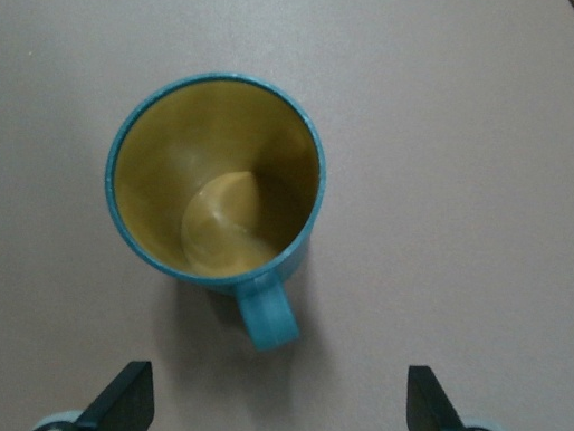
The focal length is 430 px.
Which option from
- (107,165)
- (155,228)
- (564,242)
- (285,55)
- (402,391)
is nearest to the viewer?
(107,165)

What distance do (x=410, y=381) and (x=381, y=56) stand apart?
21.7 centimetres

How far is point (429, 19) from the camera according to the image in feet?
0.962

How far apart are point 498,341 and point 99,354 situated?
0.219 m

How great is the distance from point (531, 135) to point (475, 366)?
0.490ft

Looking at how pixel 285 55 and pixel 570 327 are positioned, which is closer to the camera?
pixel 570 327

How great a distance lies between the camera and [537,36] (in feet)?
0.949

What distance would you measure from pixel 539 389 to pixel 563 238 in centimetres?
8.9

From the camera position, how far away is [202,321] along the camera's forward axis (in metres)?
0.239

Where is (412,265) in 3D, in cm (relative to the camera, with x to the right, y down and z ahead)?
(7.3, 2.9, 24.7)

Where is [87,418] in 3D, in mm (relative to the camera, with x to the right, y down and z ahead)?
(-54, 55, 117)

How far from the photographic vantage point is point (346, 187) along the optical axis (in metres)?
0.261

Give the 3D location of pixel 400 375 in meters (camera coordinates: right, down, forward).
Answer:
(0.062, 0.087, 0.230)

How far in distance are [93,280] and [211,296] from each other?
67mm

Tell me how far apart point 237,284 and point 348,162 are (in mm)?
138

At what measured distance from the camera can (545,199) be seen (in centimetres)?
25.7

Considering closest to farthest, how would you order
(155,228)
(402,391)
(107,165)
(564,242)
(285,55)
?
(107,165), (155,228), (402,391), (564,242), (285,55)

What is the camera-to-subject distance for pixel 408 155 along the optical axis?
0.266 meters

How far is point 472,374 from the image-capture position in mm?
230

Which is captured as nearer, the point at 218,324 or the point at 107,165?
the point at 107,165

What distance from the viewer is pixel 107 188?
0.524ft

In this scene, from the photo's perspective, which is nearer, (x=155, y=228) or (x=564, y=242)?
(x=155, y=228)

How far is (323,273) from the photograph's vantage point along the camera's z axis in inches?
9.69
